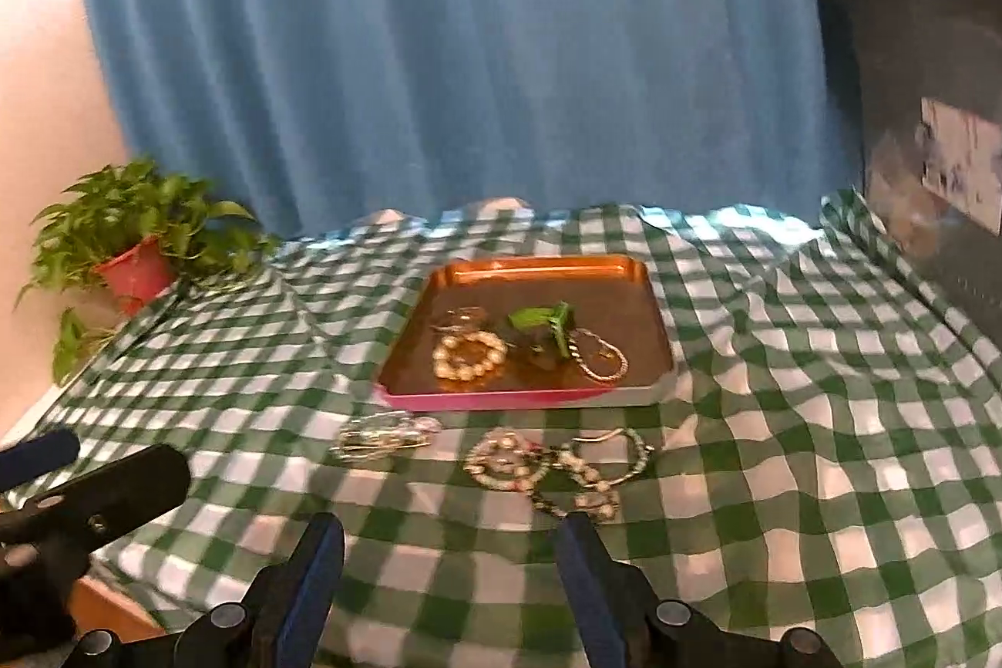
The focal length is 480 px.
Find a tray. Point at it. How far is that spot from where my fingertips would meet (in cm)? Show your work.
Where the fingertips would meet: pixel (455, 529), depth: about 12.9 cm
Tray: pixel (610, 294), depth: about 47.3 cm
Forward = object depth - fingertip depth = 47.3 - 12.9 = 34.4 cm
Right of the fingertips: about 16.6 cm
Down from the fingertips: about -14.7 cm
Total distance = sqrt(forward^2 + right^2 + down^2) = sqrt(34.4^2 + 16.6^2 + (-14.7)^2) = 40.9 cm
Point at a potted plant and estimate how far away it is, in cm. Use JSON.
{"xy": [122, 242], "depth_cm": 63.7}
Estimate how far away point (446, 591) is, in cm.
25.1
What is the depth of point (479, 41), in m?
0.537
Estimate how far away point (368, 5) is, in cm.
50.1
